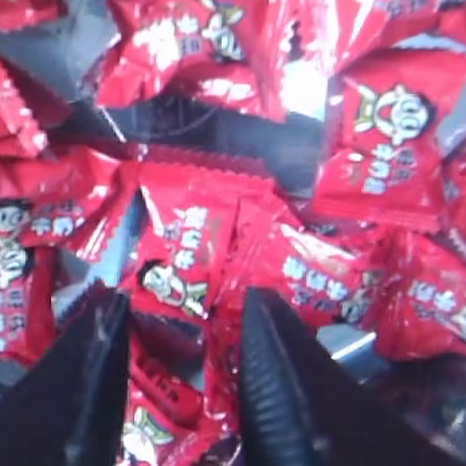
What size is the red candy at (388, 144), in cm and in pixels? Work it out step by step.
Actual size ≈ 3.8 cm
Edges: (374, 220), (406, 50)
Size in pixels = √((406 − 374)² + (220 − 50)²) = 173 px
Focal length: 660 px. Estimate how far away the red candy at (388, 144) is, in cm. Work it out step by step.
Depth = focal length × actual size ÷ size in pixels = 660 × 3.8 ÷ 173 = 14.5 cm
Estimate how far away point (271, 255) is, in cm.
14.2
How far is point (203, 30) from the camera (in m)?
0.13
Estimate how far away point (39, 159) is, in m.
0.14
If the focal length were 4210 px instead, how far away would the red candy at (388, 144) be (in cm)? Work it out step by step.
Depth = focal length × actual size ÷ size in pixels = 4210 × 3.8 ÷ 173 = 92.5 cm
